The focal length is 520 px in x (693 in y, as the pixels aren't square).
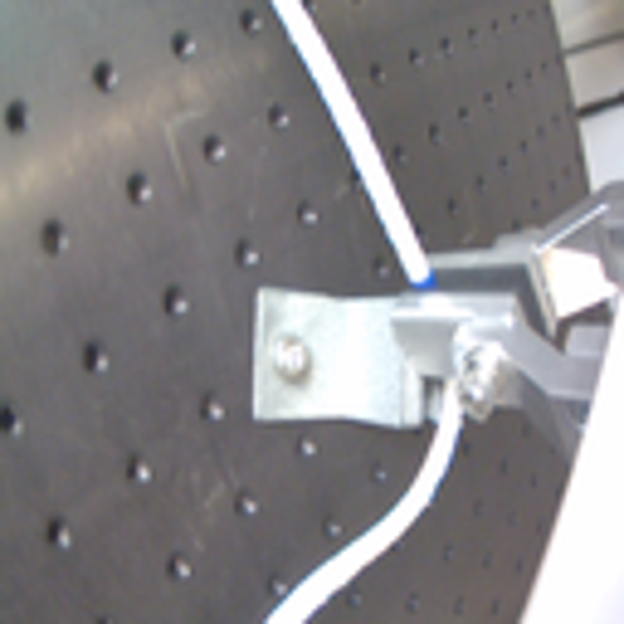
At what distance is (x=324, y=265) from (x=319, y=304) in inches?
0.43

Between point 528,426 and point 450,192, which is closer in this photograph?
point 450,192

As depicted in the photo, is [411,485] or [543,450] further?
[543,450]

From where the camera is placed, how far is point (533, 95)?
0.834 feet

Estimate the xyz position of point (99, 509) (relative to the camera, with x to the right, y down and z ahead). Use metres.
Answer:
(-0.053, 0.037, 0.121)

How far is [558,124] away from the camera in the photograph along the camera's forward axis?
27.3cm

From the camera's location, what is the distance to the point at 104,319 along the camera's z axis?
0.122 metres

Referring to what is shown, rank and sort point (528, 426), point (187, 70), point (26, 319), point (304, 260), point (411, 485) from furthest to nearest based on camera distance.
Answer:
point (528, 426)
point (411, 485)
point (304, 260)
point (187, 70)
point (26, 319)

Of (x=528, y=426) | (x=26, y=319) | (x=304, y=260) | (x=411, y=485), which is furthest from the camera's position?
(x=528, y=426)

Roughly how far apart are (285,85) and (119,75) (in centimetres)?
5.3

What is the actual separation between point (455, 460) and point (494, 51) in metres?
0.147

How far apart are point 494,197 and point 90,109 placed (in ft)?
0.580

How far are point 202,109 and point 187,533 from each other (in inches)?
3.47

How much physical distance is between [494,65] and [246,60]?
141mm

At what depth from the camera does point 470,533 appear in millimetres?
214

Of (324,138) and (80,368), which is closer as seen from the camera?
(80,368)

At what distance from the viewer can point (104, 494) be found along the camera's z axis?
121 millimetres

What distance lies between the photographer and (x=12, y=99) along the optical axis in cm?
10.7

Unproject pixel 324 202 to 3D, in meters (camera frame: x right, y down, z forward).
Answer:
(0.005, -0.027, 0.165)

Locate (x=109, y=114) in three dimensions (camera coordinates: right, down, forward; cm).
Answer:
(-5.1, -3.9, 12.3)

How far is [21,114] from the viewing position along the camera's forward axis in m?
0.112

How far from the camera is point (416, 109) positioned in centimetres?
19.4

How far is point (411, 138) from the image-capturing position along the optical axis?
19.2cm
